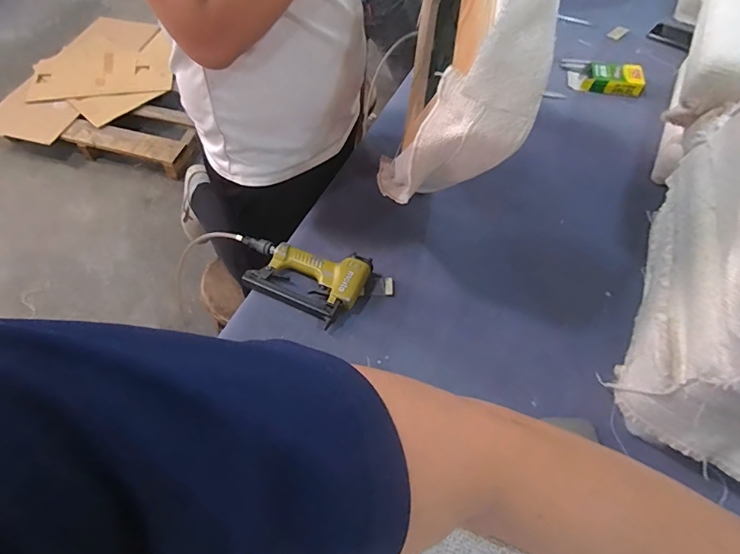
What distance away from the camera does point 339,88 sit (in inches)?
30.12

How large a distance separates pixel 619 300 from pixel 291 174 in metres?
0.610

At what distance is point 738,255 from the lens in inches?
18.70

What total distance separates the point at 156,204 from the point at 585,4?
5.426ft

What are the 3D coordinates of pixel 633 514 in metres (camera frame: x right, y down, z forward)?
(0.128, 0.117, 0.231)

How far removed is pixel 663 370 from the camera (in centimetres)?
57.2

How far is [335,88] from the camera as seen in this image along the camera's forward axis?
29.60 inches

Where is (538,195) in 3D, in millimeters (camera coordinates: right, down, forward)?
(325, -161, 902)

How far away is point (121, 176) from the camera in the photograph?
5.926ft

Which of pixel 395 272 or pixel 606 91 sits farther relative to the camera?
pixel 606 91

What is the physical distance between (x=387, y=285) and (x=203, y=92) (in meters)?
0.438

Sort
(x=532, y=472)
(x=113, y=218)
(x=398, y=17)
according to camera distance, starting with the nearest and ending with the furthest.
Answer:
(x=532, y=472)
(x=398, y=17)
(x=113, y=218)

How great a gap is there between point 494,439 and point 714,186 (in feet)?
1.936

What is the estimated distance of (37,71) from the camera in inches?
76.42

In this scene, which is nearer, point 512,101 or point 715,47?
point 512,101

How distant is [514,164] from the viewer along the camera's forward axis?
93.4 cm

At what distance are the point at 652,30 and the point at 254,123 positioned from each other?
3.808 ft

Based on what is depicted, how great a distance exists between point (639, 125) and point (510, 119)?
2.344 feet

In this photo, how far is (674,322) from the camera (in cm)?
60.0

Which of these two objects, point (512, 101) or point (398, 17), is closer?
point (512, 101)

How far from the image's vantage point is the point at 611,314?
0.764 metres

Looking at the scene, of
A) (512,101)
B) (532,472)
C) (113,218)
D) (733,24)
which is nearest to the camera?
(532,472)

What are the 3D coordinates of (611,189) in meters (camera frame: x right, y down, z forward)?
(0.466, -0.171, 0.914)
